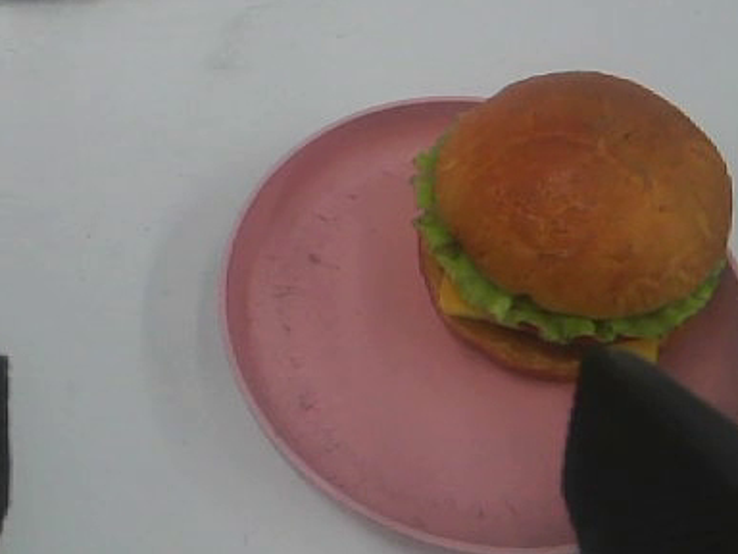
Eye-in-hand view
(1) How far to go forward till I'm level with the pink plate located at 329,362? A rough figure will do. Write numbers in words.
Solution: two hundred thirty millimetres
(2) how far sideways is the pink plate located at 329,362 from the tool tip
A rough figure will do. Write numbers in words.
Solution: twenty-one millimetres right
